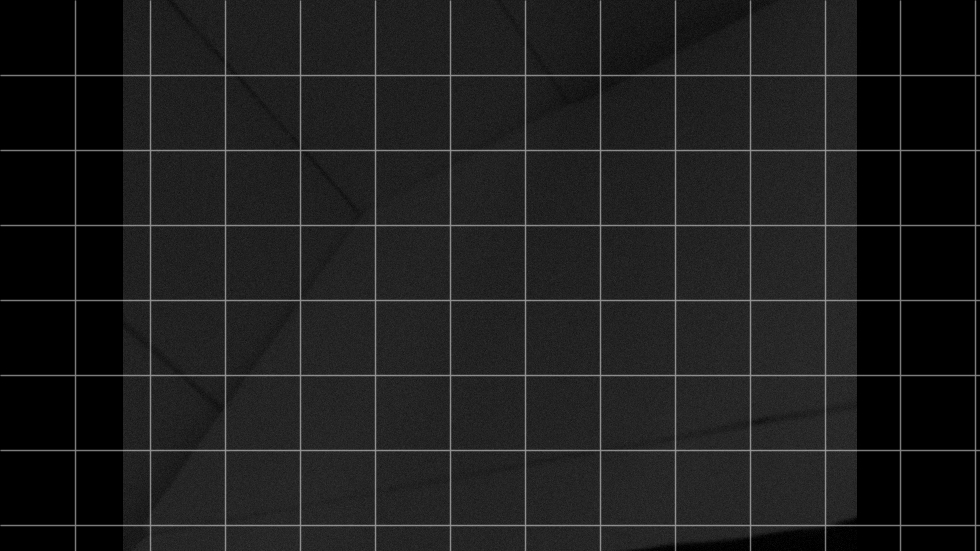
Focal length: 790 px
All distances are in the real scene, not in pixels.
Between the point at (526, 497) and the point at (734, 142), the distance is 348 millimetres.
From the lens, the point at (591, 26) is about 909 millimetres away.
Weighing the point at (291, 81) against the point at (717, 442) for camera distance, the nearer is the point at (717, 442).
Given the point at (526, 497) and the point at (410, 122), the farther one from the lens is the point at (410, 122).
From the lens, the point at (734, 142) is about 658 millimetres away.
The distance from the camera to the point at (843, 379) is 404 millimetres.
